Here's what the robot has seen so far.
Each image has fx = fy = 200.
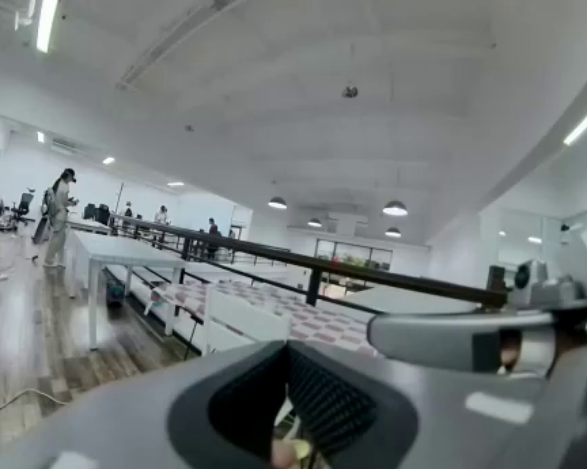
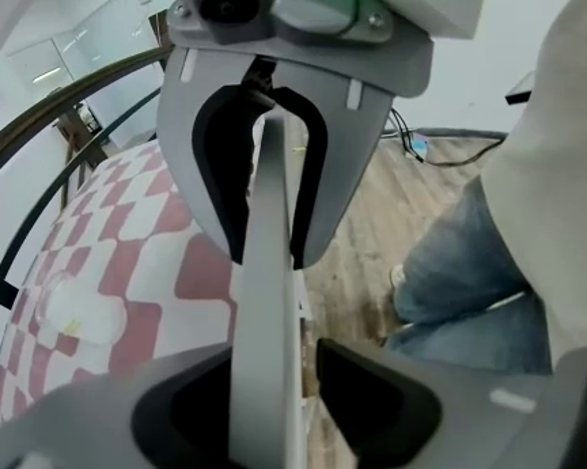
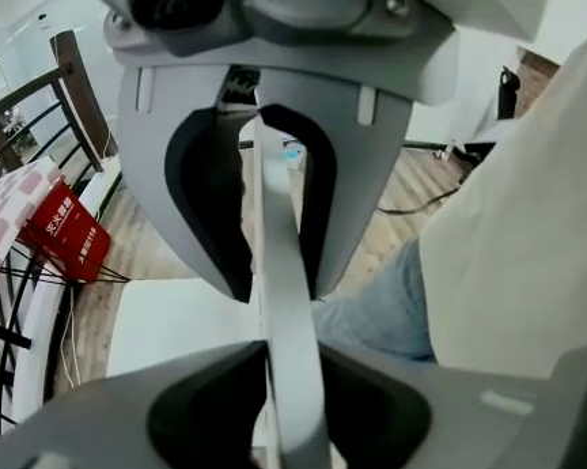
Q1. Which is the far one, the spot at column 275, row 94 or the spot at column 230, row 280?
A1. the spot at column 230, row 280

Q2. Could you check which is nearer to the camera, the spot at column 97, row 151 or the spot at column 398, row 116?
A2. the spot at column 398, row 116

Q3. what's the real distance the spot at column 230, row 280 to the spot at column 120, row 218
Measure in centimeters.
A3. 150.0 centimeters

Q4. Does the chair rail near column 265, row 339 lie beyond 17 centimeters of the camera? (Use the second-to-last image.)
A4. no

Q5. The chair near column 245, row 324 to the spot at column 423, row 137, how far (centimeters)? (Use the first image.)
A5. 422.5 centimeters

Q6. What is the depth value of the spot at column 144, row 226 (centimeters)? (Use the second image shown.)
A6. 25.1 centimeters

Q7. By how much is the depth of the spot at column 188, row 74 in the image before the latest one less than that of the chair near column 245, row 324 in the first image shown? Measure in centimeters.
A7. 56.3 centimeters

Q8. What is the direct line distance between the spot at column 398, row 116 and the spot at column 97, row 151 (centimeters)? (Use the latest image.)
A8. 212.8 centimeters

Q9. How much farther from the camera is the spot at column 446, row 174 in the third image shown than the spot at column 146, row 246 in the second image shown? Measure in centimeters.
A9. 147.1 centimeters

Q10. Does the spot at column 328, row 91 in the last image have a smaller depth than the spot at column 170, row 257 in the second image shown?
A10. yes

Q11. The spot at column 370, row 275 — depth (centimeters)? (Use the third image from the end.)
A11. 108.2 centimeters

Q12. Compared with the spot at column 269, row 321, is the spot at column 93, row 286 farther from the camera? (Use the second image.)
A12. yes

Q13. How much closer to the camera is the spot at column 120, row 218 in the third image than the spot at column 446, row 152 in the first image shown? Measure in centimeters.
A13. 234.6 centimeters

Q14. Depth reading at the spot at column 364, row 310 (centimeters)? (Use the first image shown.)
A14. 111.9 centimeters

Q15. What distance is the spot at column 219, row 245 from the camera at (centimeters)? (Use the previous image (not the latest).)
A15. 10.7 centimeters

